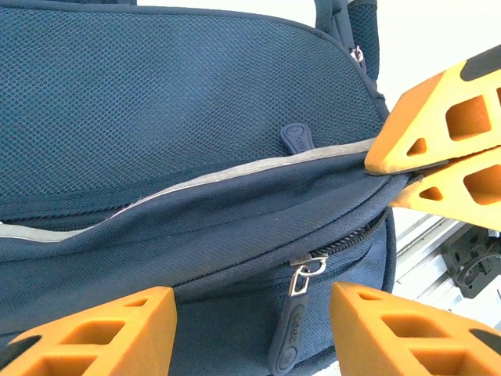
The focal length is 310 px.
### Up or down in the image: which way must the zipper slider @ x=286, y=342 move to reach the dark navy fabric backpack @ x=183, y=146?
up

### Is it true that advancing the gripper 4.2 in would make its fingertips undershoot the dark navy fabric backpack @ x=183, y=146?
no

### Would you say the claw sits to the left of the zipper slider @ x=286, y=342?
yes

